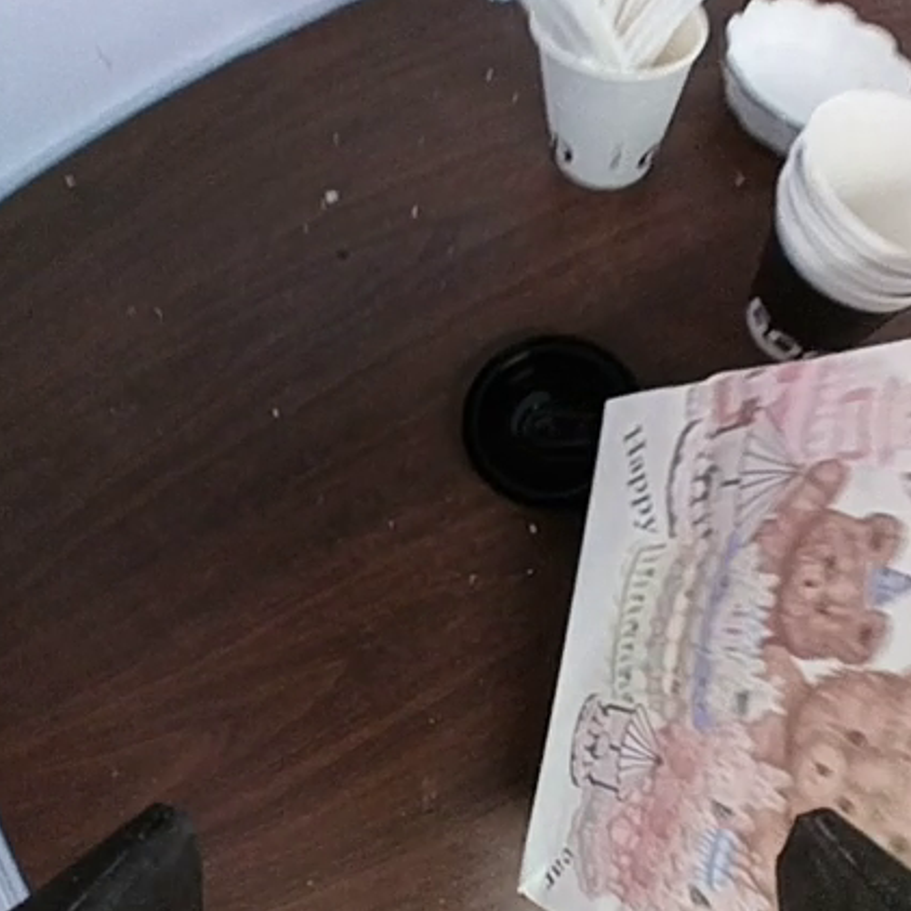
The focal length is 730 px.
the black lid offset from gripper (L/R): 2 centimetres right
the black lid depth: 37 centimetres
